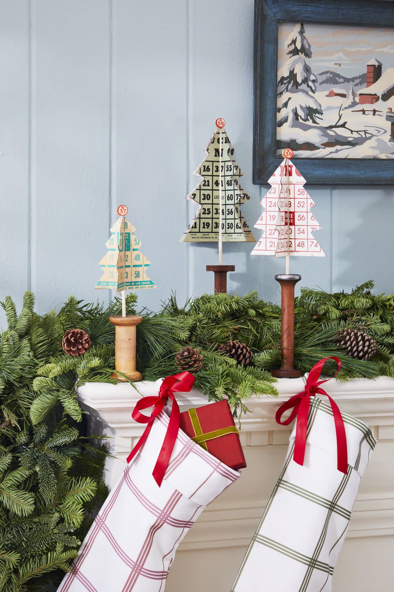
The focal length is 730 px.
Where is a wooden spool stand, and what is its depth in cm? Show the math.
Pixel: (287, 328)
Edge pixels: (286, 378), (287, 276)
Apparent span = √((287 - 286)² + (378 - 276)²) = 102 px
True span ≈ 16.9 cm
Distance = focal length × true span / apparent span = 730 × 16.9 / 102 = 121.0 cm
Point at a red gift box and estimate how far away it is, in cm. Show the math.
Pixel: (215, 432)
Edge pixels: (193, 409), (245, 466)
Apparent span = √((245 - 193)² + (466 - 409)²) = 77 px
True span ≈ 11.6 cm
Distance = focal length × true span / apparent span = 730 × 11.6 / 77 = 110.0 cm
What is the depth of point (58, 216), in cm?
144.0
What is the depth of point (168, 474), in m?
1.079
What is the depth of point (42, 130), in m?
1.425
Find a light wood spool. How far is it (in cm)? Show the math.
Pixel: (126, 347)
Edge pixels: (124, 317), (126, 381)
Apparent span = √((126 - 124)² + (381 - 317)²) = 64 px
True span ≈ 10.3 cm
Distance = focal length × true span / apparent span = 730 × 10.3 / 64 = 117.5 cm
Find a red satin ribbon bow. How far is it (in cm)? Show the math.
Pixel: (303, 412)
Edge pixels: (313, 366), (337, 469)
Apparent span = √((337 - 313)² + (469 - 366)²) = 106 px
True span ≈ 16.7 cm
Distance = focal length × true span / apparent span = 730 × 16.7 / 106 = 115.0 cm
